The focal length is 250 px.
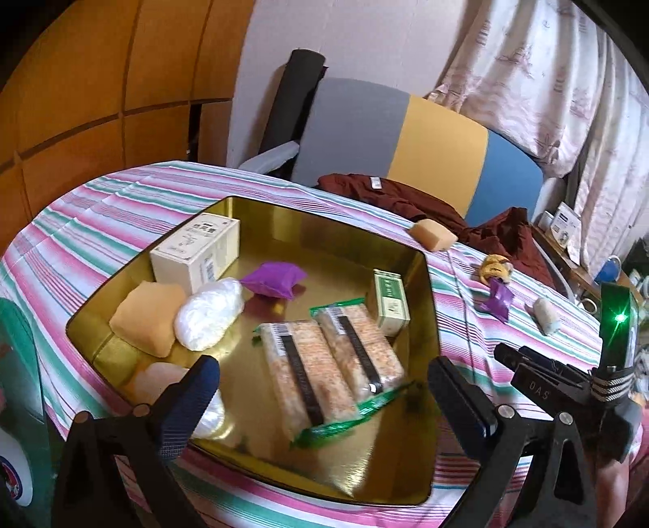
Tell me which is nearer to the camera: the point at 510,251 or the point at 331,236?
the point at 331,236

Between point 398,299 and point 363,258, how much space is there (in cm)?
9.4

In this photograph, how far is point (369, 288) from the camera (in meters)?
0.282

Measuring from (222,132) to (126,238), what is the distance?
113.3 cm

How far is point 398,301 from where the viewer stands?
24.3cm

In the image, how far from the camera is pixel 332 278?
300 mm

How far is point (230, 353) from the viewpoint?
19.7 cm

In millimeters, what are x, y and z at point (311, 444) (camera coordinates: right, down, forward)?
(-7, 117, 154)

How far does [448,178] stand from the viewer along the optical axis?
0.862 meters

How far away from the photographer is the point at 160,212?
34.5 centimetres

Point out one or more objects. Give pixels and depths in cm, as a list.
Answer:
- green box (390, 300): 24.2 cm
- gold tray (283, 227): 32.7 cm

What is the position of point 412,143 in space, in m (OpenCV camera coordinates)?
(0.361, -0.562, 0.832)

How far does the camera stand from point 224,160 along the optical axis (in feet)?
4.111

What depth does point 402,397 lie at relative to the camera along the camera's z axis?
196 millimetres

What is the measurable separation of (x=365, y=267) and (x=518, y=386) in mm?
238

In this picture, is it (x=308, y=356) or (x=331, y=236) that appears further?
(x=331, y=236)

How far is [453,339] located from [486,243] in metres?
0.564

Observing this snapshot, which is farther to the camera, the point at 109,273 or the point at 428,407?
the point at 109,273
